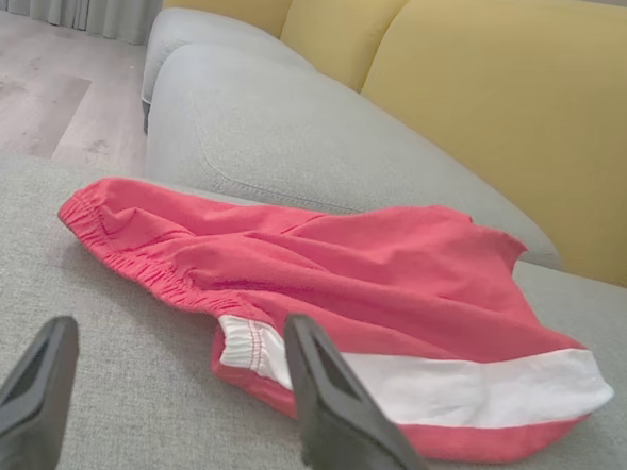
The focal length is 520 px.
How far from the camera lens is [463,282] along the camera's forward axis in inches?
12.87

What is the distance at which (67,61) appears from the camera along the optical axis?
7.910 feet

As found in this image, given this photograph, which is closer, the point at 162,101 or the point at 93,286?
the point at 93,286

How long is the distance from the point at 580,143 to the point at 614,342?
0.585 m

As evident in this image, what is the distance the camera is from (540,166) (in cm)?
100.5

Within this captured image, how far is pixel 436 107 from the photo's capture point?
4.428 ft

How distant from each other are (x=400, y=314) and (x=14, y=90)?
6.398 ft

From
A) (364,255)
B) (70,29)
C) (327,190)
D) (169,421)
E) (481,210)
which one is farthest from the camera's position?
(70,29)

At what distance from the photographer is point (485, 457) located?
25.1cm

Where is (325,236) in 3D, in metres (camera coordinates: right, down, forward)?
(0.006, 0.001, 0.320)

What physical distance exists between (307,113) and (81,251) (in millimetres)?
719

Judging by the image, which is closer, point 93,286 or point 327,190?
point 93,286

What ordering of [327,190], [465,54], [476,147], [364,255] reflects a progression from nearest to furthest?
[364,255] → [327,190] → [476,147] → [465,54]

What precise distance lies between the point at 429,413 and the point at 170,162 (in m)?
0.617

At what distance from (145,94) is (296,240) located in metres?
1.702

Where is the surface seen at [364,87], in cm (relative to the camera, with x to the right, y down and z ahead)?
(14.7, -45.5, 176.1)

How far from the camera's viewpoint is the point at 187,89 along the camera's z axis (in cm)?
104.1

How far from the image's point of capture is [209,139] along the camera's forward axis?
0.739 metres

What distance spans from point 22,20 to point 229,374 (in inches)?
140.68

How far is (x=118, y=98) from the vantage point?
2.100 metres

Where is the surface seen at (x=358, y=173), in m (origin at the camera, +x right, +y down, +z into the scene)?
(0.056, -0.081, 0.754)

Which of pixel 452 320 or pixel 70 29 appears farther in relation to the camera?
pixel 70 29

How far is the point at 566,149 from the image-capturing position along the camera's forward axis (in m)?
0.966
